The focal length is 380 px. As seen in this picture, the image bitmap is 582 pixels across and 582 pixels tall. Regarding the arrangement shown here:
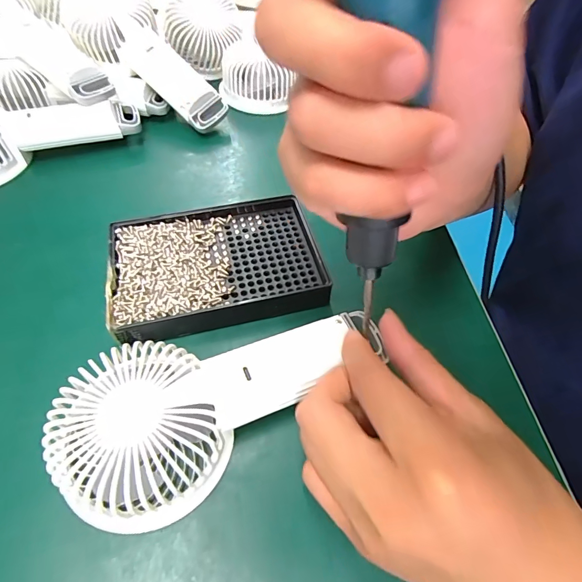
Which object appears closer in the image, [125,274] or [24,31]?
[125,274]

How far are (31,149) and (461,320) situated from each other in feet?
1.21

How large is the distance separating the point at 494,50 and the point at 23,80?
15.49 inches

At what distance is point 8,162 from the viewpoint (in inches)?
12.36

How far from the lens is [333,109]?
11.4 centimetres

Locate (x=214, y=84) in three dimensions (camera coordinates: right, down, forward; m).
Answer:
(-0.085, -0.230, 0.422)

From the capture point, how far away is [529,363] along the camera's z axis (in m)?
0.31

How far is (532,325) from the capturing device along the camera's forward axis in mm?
311

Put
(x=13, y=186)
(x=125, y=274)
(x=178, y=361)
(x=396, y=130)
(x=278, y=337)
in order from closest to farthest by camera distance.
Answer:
(x=396, y=130) < (x=178, y=361) < (x=278, y=337) < (x=125, y=274) < (x=13, y=186)

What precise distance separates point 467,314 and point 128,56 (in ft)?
1.20

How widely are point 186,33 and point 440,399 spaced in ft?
1.35

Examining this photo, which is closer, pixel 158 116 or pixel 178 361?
pixel 178 361

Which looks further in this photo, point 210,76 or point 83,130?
point 210,76

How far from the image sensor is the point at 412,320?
0.26m

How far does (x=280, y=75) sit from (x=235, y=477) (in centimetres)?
35.4

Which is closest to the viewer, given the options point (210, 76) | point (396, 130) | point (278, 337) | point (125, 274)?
point (396, 130)

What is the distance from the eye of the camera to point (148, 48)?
0.35 meters

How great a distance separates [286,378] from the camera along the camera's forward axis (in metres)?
0.20

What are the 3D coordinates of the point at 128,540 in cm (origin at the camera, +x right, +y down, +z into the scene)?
(-7.8, 12.0, 18.2)

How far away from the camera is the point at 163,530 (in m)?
0.18

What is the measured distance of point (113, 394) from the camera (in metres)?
0.18

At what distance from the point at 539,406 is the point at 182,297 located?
28.5 centimetres

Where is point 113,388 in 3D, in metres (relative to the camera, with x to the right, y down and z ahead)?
(-0.086, 0.047, 0.183)
